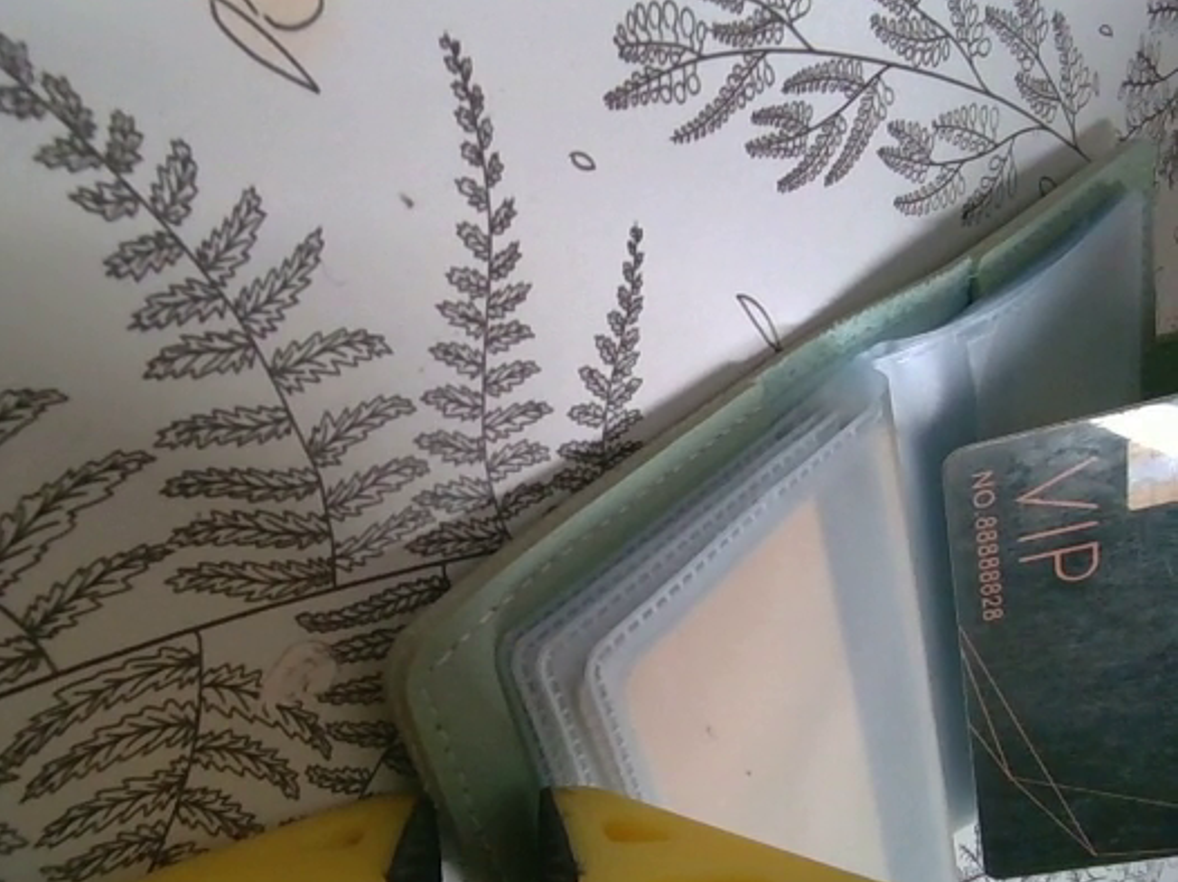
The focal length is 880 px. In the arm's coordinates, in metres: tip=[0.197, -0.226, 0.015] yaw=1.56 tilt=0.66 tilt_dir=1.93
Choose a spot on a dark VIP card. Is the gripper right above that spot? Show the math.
Dark VIP card: pixel (1067, 639)
Spot straight below the gripper: (485, 824)
Gap right in the image ~ 0.089 m
Gap up in the image ~ 0.006 m
Image right, in the arm's axes = (cos(yaw), sin(yaw)) = (cos(1.56), sin(1.56)) = (0.011, 1.000)
Image up, in the arm's axes = (-sin(yaw), cos(yaw)) = (-1.000, 0.011)
Move = gap right * image right + gap up * image up = 0.089 * (0.011, 1.000) + 0.006 * (-1.000, 0.011) = (-0.005, 0.089) m
Target = tip + move = (0.197, -0.226) + (-0.005, 0.089) = (0.192, -0.137) m
Length of the move = sqrt((-0.005)**2 + 0.089**2) = 0.089 m
Lined up (within 0.02 m)? 0.089 >= 0.02, so no
